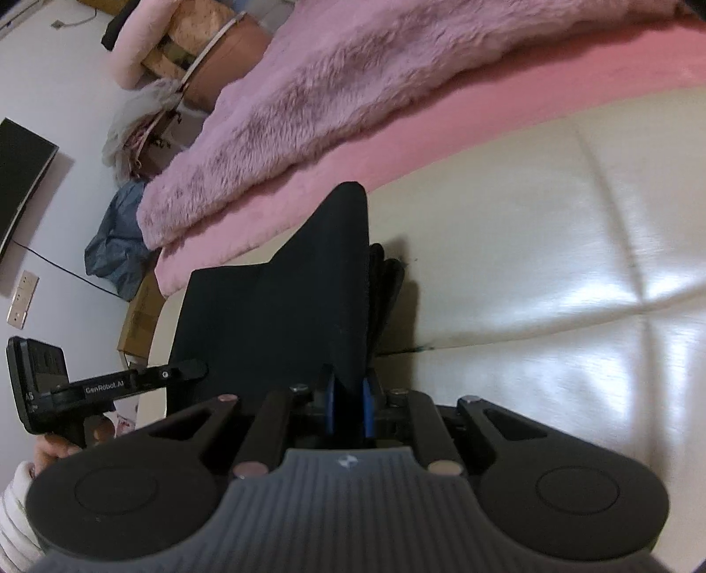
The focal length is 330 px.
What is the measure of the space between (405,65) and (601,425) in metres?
0.286

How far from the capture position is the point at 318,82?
264mm

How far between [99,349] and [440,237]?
1.823 m

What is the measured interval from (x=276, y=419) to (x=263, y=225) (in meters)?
0.280

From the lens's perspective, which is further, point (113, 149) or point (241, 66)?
point (241, 66)

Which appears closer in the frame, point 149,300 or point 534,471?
point 534,471

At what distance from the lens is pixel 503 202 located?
5.98 inches

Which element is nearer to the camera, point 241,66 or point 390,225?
point 390,225

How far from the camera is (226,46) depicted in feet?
4.218

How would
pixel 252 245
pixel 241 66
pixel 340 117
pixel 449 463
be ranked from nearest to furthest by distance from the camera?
pixel 449 463 → pixel 340 117 → pixel 252 245 → pixel 241 66

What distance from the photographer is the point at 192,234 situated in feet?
1.468

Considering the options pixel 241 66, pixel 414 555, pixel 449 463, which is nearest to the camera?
pixel 414 555

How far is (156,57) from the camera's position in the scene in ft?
4.154

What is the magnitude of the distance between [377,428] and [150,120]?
1.745 meters

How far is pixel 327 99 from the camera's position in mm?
274

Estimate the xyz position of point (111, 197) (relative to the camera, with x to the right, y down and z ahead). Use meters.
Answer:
(-1.322, -0.560, 1.401)

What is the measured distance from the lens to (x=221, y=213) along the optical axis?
39.6cm

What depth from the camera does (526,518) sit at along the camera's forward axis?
1.55 inches

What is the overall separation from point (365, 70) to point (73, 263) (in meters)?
1.782

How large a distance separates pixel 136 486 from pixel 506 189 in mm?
188

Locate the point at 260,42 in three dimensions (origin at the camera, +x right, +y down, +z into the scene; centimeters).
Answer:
(-53.0, -151.5, 144.7)

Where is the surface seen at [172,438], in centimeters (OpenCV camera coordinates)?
(-4.4, 3.4, 6.7)

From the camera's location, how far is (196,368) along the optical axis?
0.773ft
